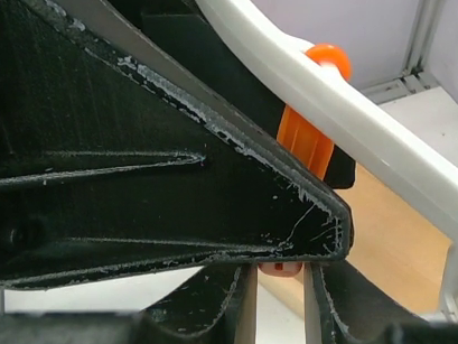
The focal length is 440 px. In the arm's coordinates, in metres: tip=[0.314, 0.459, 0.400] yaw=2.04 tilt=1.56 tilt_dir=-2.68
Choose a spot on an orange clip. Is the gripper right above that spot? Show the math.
Orange clip: pixel (306, 138)
Where the gripper would land: (283, 229)
Offset right in the image ≈ 0.004 m
Offset up in the image ≈ -0.004 m
Image right, in the arm's axes = (cos(yaw), sin(yaw)) = (cos(2.04), sin(2.04)) = (-0.452, 0.892)
Image up, in the arm's axes = (-sin(yaw), cos(yaw)) = (-0.892, -0.452)
Move = offset right × image right + offset up × image up = 0.004 × (-0.452, 0.892) + (-0.004) × (-0.892, -0.452) = (0.002, 0.005) m
Target = tip + move = (0.314, 0.459) + (0.002, 0.005) = (0.316, 0.464) m
Distance to move = √(0.002² + 0.005²) = 0.005 m
Lined up (within 0.02 m)? 0.005 < 0.02, so yes
